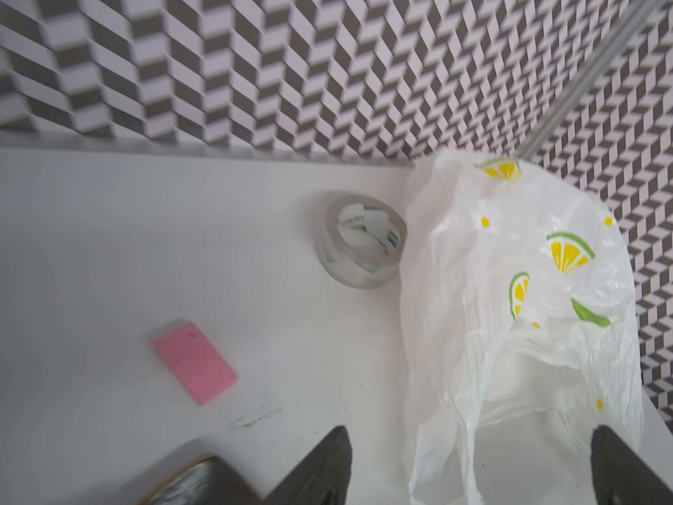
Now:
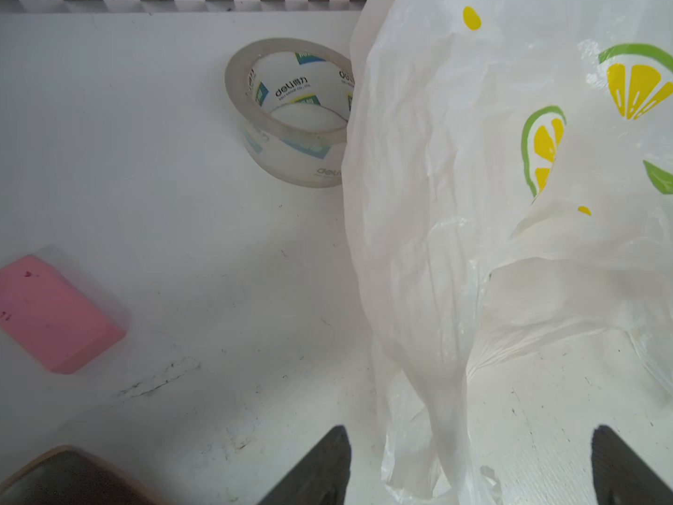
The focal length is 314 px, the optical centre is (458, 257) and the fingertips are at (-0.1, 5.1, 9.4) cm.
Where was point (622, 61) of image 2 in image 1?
[559, 240]
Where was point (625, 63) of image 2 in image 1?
[561, 242]
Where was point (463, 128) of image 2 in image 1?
[481, 282]
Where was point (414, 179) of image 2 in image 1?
[455, 306]
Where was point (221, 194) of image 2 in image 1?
[299, 288]
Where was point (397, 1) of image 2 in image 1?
[449, 211]
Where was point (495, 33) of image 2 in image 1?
[496, 230]
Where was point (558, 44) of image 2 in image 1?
[526, 236]
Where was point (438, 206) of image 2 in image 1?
[470, 323]
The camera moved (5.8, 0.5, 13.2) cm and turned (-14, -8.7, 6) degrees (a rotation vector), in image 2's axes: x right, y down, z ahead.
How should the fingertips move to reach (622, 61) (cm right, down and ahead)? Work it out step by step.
In image 1: (559, 240)
Lens distortion: small, but non-square pixels can throw off triangulation
Depth by eye ~ 20.2 cm
Right of the camera ~ 10.5 cm
Down from the camera ~ -11.9 cm
Offset = (right, down, depth) - fingertips = (10.5, -11.9, 20.2) - (-0.1, 5.1, 9.4) = (10.6, -17.0, 10.8) cm
Between the fingers? no
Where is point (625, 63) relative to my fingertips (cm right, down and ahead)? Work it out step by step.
In image 1: (561, 242)
Lens distortion: small, but non-square pixels can throw off triangulation
Depth by eye ~ 20.3 cm
Right of the camera ~ 10.8 cm
Down from the camera ~ -11.8 cm
Offset = (right, down, depth) - fingertips = (10.8, -11.8, 20.3) - (-0.1, 5.1, 9.4) = (10.9, -16.9, 10.9) cm
Between the fingers? no
